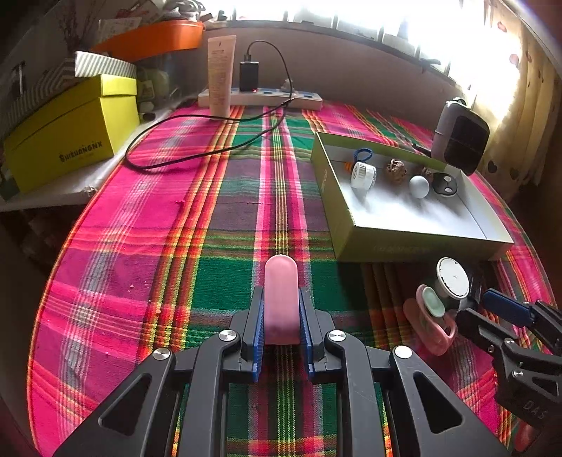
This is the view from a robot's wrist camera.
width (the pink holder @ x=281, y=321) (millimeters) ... 17
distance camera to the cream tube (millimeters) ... 284
